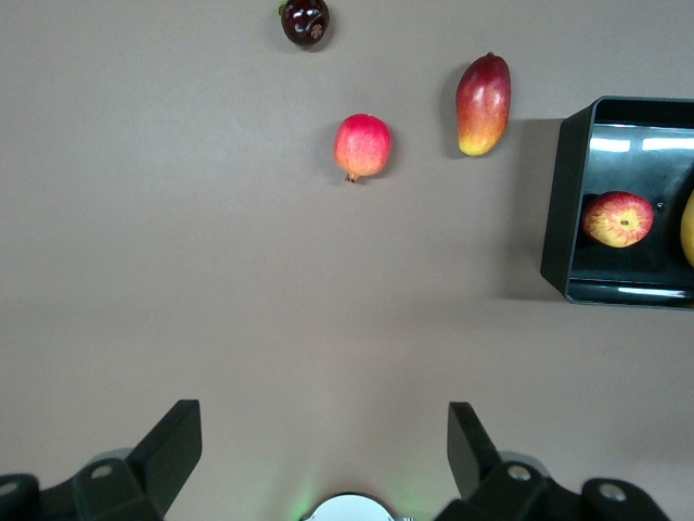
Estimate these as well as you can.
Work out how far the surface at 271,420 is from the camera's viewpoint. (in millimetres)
The camera is 681 millimetres from the surface at 271,420.
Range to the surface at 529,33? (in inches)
That's 21.5 inches.
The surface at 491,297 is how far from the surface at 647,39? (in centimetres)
~39.3 centimetres
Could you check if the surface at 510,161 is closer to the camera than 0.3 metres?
No.
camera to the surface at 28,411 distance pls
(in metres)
Roughly 0.698 metres from the viewpoint.
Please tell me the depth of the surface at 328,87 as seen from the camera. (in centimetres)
I'd say 57.0 centimetres.
